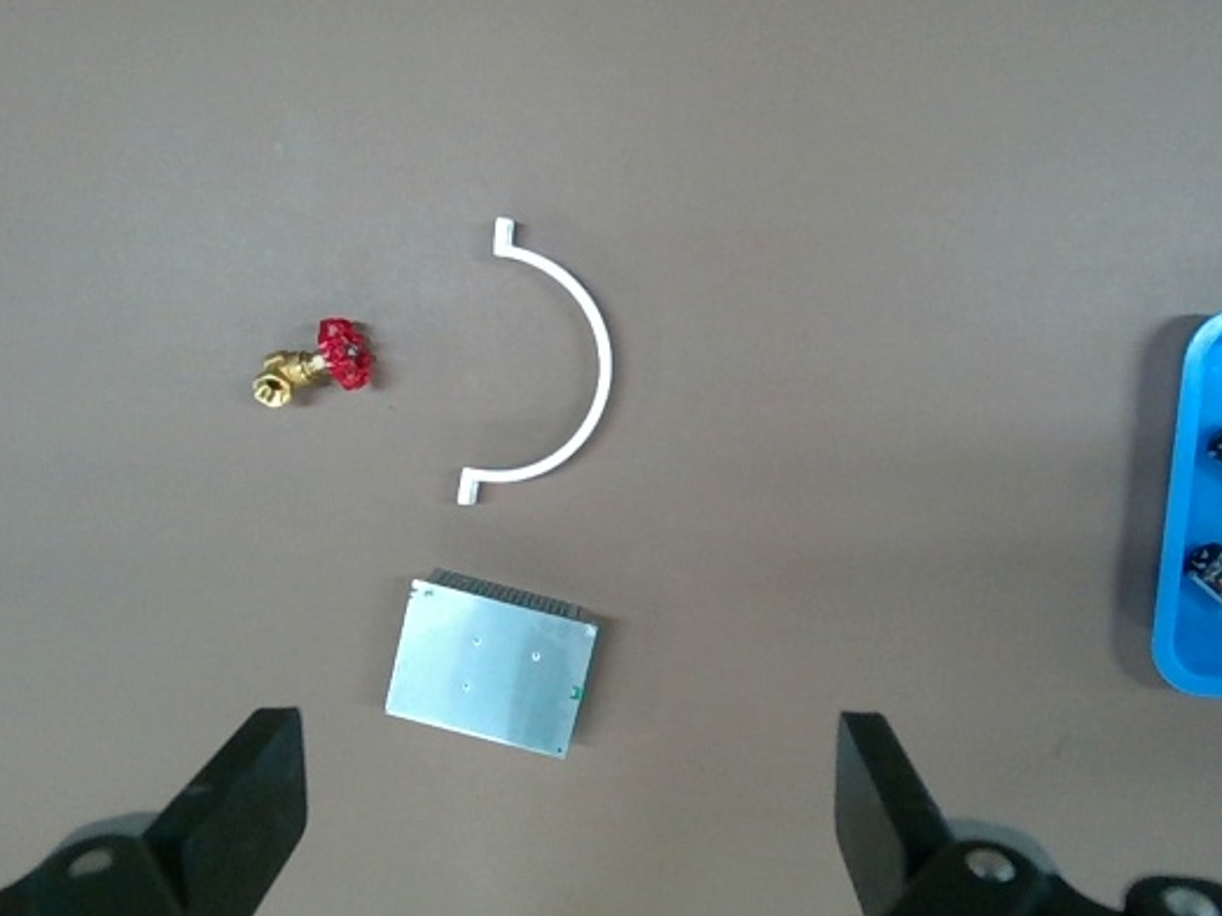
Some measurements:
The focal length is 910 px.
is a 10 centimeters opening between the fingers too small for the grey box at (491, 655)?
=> Yep.
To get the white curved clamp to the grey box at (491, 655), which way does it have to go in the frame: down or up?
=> Down.
